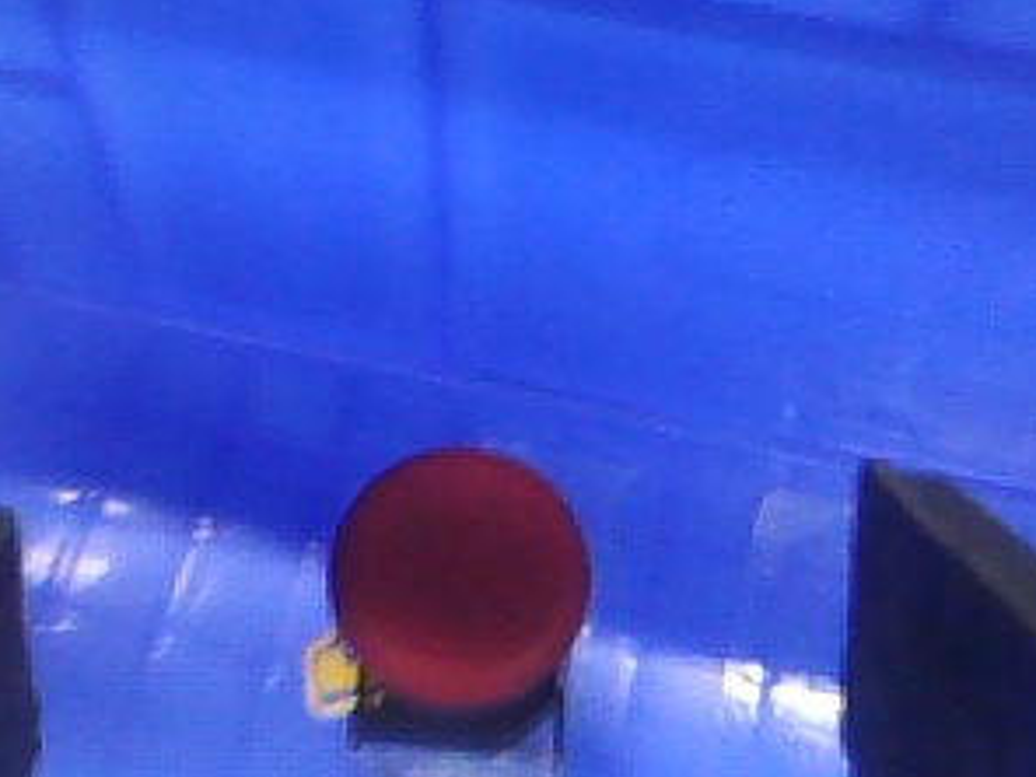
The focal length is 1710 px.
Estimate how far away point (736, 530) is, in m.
0.313
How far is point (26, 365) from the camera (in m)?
0.337
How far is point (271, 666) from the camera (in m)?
0.303
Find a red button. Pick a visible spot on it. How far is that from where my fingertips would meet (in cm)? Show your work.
Where the fingertips would meet: pixel (436, 618), depth ~ 11.7 cm
Red button: pixel (460, 568), depth ~ 23.9 cm
Ahead = object depth - fingertip depth = 23.9 - 11.7 = 12.2 cm
Right of the fingertips ~ 0.4 cm
Down from the fingertips ~ 2.6 cm
Total distance = sqrt(ahead**2 + right**2 + down**2) = sqrt(12.2**2 + 0.4**2 + 2.6**2) = 12.5 cm
